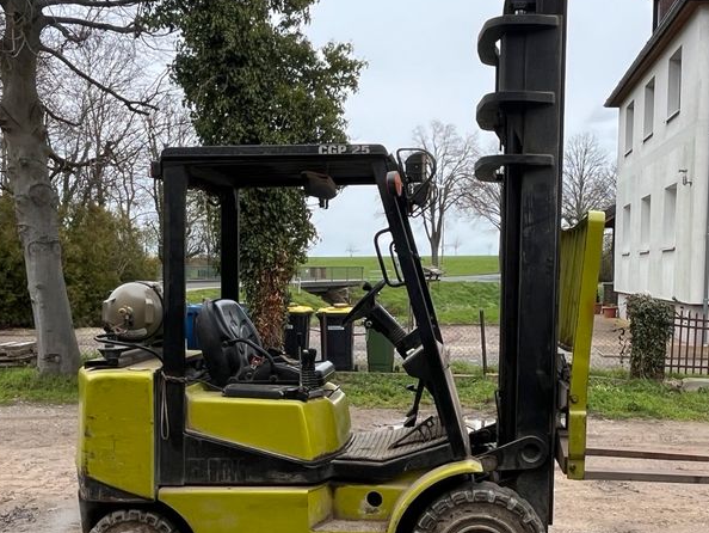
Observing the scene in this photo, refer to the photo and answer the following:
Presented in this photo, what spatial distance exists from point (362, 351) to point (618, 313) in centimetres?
1184

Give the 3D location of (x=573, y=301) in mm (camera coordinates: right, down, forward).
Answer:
(1158, 186, 4363)

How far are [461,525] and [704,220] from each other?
46.7 feet

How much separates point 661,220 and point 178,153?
16897 mm

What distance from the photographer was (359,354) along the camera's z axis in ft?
54.4

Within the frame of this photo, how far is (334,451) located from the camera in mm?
4368

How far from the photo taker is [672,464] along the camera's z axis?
24.2ft

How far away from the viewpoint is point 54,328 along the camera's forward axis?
13.2m

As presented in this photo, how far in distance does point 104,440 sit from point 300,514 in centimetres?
106

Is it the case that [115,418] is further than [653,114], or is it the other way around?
[653,114]

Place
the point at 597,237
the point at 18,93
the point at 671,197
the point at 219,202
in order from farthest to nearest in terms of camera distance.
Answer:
the point at 671,197
the point at 18,93
the point at 219,202
the point at 597,237

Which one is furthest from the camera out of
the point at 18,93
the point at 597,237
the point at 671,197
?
the point at 671,197

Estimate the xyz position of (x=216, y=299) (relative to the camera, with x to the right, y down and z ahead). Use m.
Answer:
(-0.80, 0.20, 4.94)

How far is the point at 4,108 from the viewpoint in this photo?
42.7 ft

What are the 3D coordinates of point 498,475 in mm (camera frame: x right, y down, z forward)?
(748, 1083, 4265)

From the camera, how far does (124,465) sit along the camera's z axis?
4234 mm

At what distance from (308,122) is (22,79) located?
14.9ft

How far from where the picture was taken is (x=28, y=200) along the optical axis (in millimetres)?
12917

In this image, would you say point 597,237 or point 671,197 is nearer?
point 597,237

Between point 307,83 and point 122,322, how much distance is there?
1117 cm

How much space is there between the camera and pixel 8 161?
1359 cm

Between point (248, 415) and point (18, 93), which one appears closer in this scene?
point (248, 415)

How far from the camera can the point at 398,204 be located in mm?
4114
